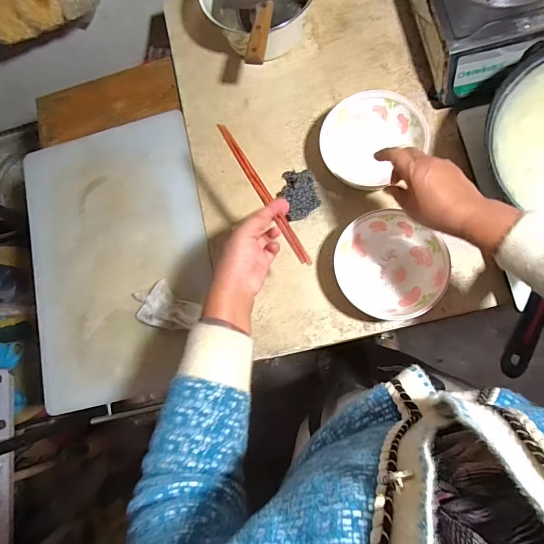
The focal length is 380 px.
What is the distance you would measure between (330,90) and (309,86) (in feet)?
0.13

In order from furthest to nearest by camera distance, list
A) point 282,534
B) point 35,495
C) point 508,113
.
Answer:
point 35,495 > point 508,113 > point 282,534

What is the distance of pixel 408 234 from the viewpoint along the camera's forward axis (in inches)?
25.23

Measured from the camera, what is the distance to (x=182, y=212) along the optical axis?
2.346 feet

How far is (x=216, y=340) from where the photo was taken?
42.8 centimetres

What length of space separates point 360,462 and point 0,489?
1034 mm

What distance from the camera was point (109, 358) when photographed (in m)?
0.69

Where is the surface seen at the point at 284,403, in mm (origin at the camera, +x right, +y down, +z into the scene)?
(45, 474, 1369)

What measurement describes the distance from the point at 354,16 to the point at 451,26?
0.21 metres

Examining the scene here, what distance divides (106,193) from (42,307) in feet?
0.80

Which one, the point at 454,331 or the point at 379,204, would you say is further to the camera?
the point at 454,331

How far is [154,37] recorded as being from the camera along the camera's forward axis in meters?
0.98

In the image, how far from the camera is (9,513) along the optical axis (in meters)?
0.91

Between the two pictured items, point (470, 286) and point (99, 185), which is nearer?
point (470, 286)

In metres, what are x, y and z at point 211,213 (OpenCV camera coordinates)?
(-0.115, -0.110, 0.717)

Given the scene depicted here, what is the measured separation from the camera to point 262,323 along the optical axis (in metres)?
0.67

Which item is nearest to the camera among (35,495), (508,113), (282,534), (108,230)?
(282,534)

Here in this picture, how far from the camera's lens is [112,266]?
70.9 centimetres

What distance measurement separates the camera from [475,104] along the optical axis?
0.65 meters

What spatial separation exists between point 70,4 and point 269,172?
531 mm

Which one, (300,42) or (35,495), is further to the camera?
(35,495)

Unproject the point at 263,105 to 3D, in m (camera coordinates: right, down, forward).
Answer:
(-0.016, -0.324, 0.738)

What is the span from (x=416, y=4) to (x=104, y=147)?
62.8cm
